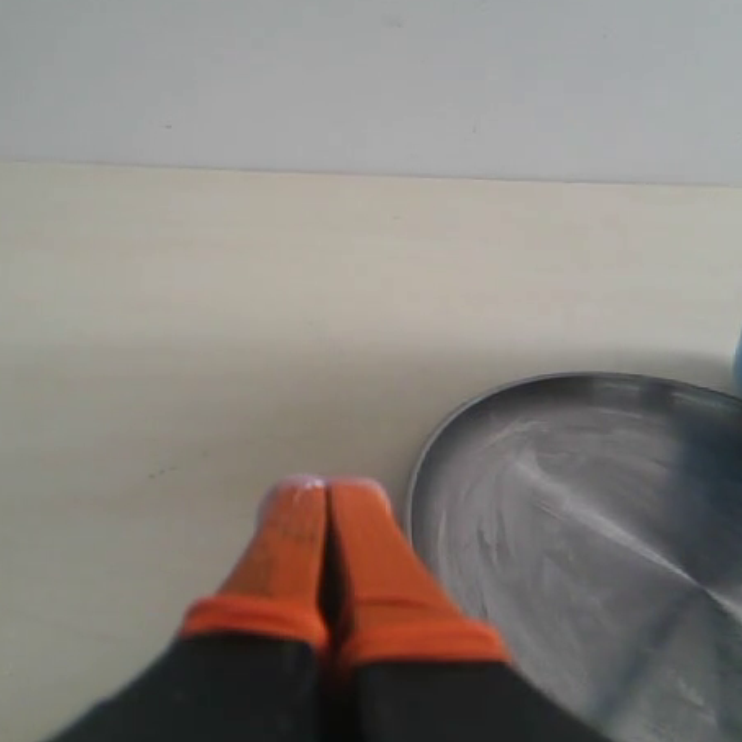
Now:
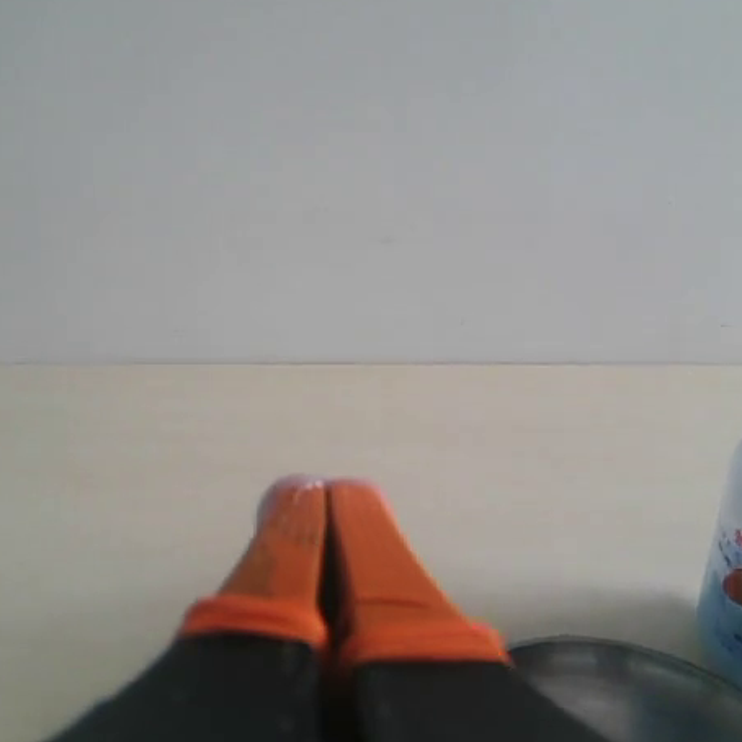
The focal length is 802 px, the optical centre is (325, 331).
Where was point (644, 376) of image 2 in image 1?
[667, 187]
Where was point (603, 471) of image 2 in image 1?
[629, 256]
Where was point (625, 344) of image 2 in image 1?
[648, 151]
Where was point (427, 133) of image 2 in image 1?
out of view
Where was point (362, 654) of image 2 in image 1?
on the gripper
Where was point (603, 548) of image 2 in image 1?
[632, 313]
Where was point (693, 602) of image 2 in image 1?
[730, 357]
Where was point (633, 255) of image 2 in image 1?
[664, 40]
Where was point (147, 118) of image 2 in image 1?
out of view
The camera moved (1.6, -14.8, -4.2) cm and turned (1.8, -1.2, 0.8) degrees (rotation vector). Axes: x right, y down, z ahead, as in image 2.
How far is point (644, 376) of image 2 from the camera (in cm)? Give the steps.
Match in image 1: (667, 187)
Lens distortion: small
With the camera's turn undone = (667, 187) rotated by (-1.8, 1.2, -0.8) degrees = (683, 207)
Parallax in y = 207 − 376 = -169 px
Pixels from centre = 207 − 331 = -124 px
Depth = (focal length × move down − pixels from centre × move ahead) ÷ parallax = (802 × (-14.8) − (-124) × (-4.2)) ÷ (-169) = (-11869.6 − 520.8) ÷ (-169) = -12390.4 ÷ (-169) = 73.3 cm
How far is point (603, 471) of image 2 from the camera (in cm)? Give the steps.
Match in image 1: (629, 256)
Lens distortion: small
With the camera's turn undone = (629, 256) rotated by (-1.8, 1.2, -0.8) degrees = (647, 276)
Parallax in y = 276 − 471 = -195 px
Pixels from centre = 276 − 331 = -55 px
Depth = (focal length × move down − pixels from centre × move ahead) ÷ parallax = (802 × (-14.8) − (-55) × (-4.2)) ÷ (-195) = (-11869.6 − 231) ÷ (-195) = -12100.6 ÷ (-195) = 62.1 cm
